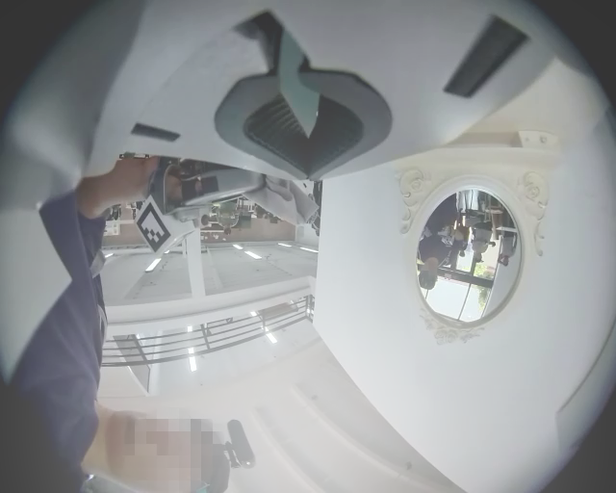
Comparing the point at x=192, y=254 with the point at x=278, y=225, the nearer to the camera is the point at x=192, y=254.
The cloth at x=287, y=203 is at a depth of 0.18m.
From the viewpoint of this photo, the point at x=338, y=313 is 0.92m away.
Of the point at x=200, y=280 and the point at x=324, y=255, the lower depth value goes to the point at x=324, y=255.
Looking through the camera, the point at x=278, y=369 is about 2.96m away.
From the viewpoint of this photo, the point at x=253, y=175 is 0.17m away.
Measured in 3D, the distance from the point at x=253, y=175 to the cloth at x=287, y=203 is 0.06m.
